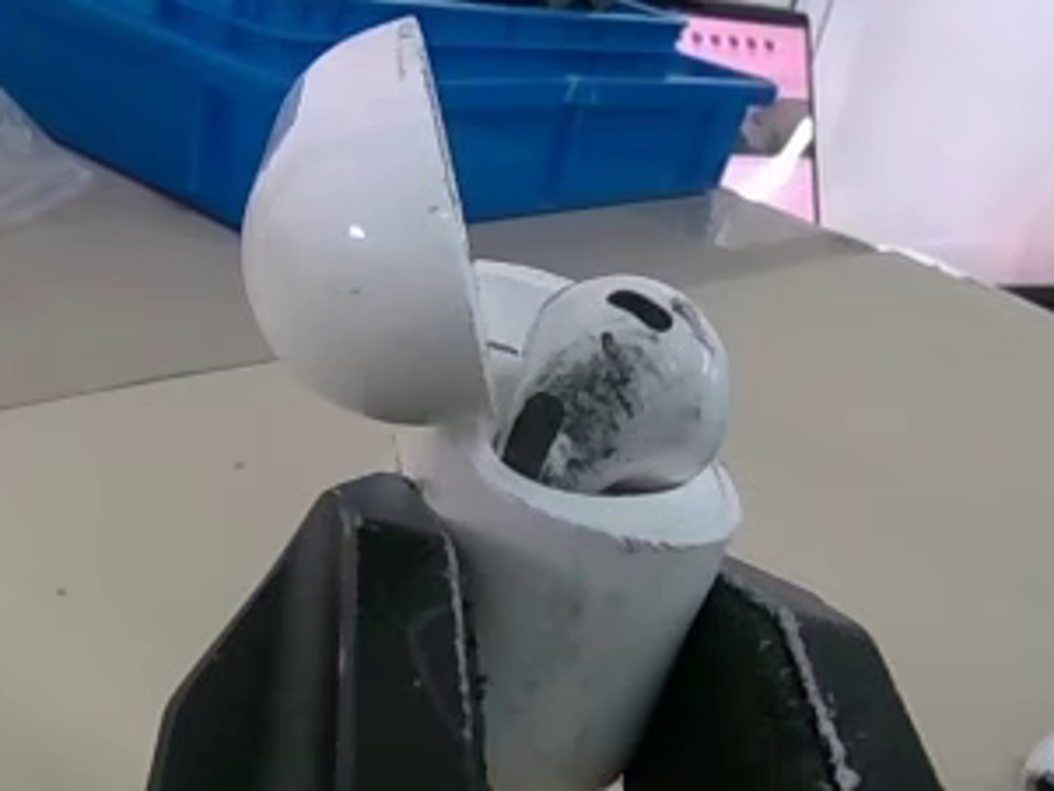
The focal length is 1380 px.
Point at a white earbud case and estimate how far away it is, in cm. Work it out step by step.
Position in the image: (579, 645)
Edge pixels: (325, 55), (647, 716)
Size in the image = √((647 - 325)² + (716 - 55)²) = 735 px
Physical size ≈ 4.5 cm
Depth = focal length · physical size / size in the image = 1380 · 4.5 / 735 = 8.4 cm
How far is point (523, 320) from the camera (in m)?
0.082
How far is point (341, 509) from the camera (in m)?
0.079
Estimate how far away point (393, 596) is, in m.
0.073
